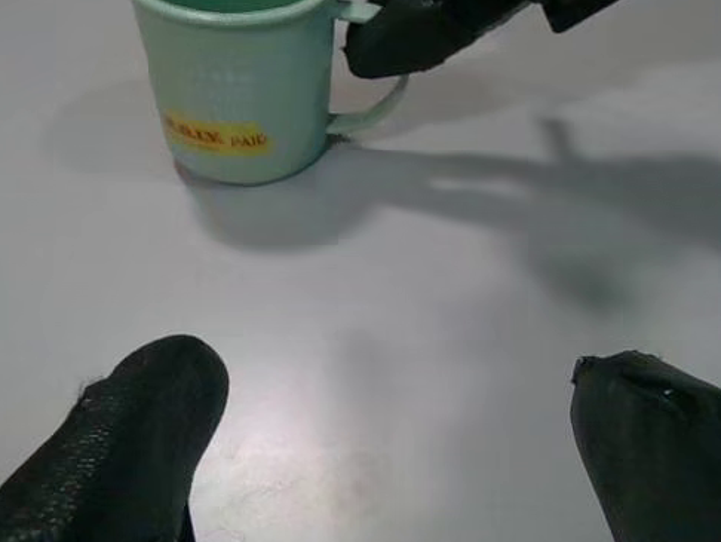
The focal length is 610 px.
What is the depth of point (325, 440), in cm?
20.9
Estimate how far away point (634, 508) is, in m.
0.084
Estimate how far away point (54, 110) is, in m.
0.306
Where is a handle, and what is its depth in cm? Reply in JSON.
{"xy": [356, 12], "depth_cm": 23.2}
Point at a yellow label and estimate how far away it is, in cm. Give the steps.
Location: (230, 138)
Endpoints: (165, 129), (271, 142)
Span in pixels = √((271 - 165)² + (142 - 129)²) = 107 px
Actual span ≈ 4.7 cm
Depth = focal length · actual span / span in pixels = 610 · 4.7 / 107 = 26.8 cm
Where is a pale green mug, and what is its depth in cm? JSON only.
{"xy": [238, 33], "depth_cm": 20.8}
